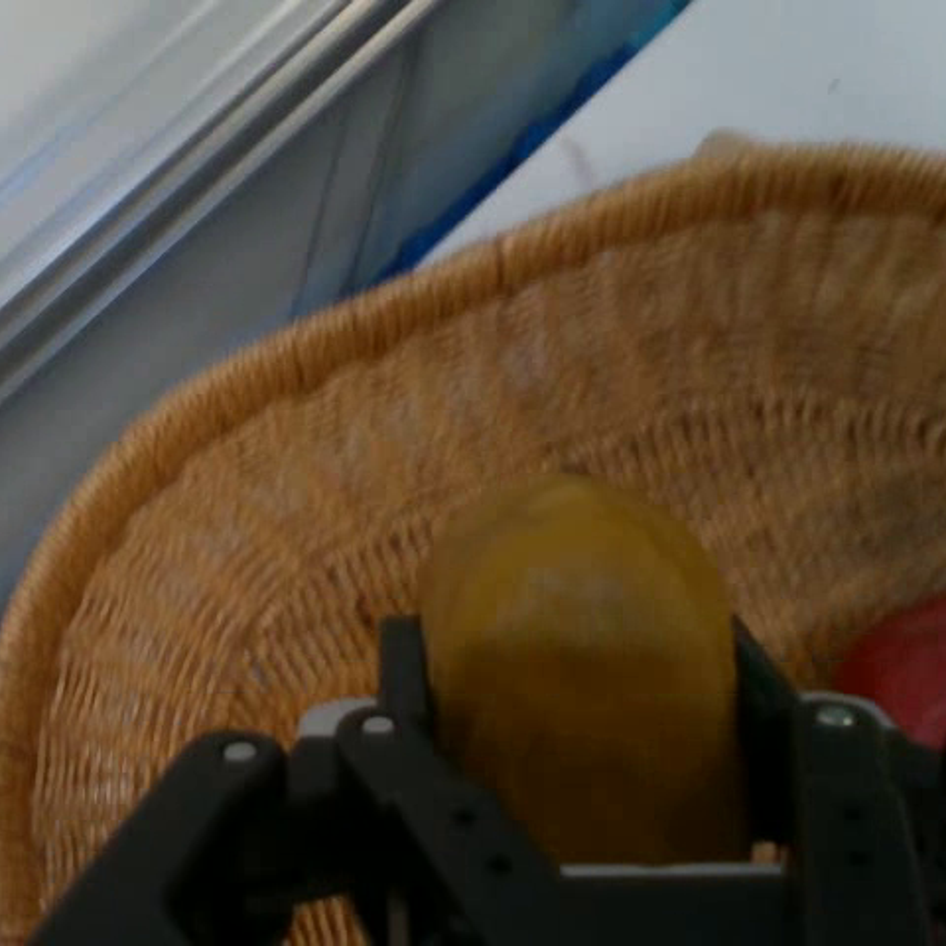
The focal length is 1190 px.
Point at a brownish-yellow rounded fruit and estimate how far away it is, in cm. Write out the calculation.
Position in the image: (578, 629)
Edge pixels: (433, 683), (734, 660)
Size in the image = √((734 - 433)² + (683 - 660)²) = 302 px
True size ≈ 3.8 cm
Distance = focal length × true size / size in the image = 1190 × 3.8 / 302 = 15.0 cm
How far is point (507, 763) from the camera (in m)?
0.15
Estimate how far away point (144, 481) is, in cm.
33.8
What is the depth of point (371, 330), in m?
0.35
